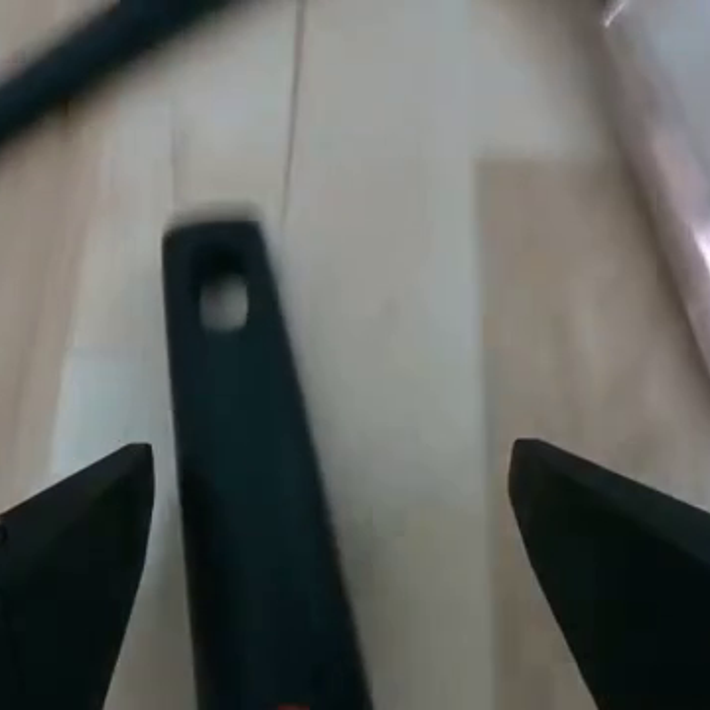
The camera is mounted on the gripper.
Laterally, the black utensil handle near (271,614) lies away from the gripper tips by 0.012 meters left.
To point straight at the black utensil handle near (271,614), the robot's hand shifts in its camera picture down.
